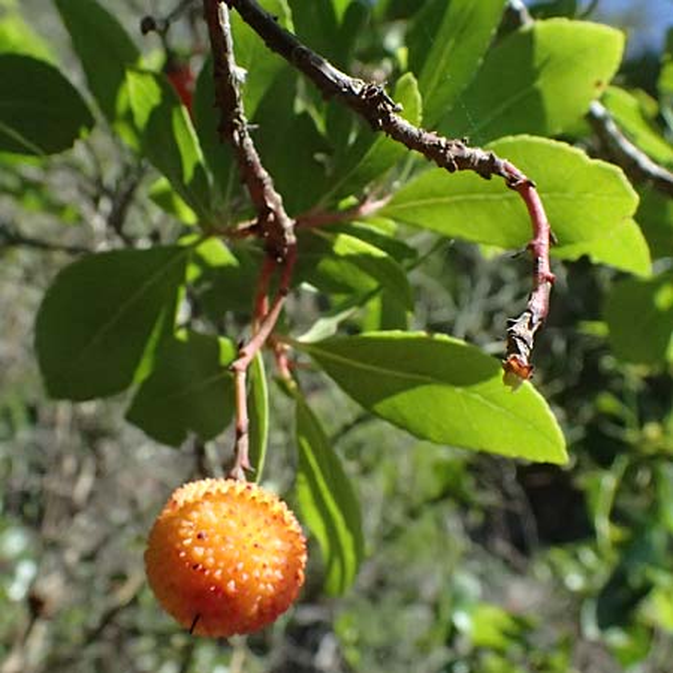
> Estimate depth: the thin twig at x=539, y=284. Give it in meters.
~0.195 m
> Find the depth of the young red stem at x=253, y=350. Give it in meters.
~0.239 m
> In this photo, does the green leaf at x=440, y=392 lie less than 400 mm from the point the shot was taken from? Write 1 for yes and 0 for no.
1
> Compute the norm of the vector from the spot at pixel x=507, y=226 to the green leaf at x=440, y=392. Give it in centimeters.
~2.5 cm
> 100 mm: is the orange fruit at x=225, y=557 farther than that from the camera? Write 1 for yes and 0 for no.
1
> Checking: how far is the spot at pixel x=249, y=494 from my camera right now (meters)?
~0.232 m
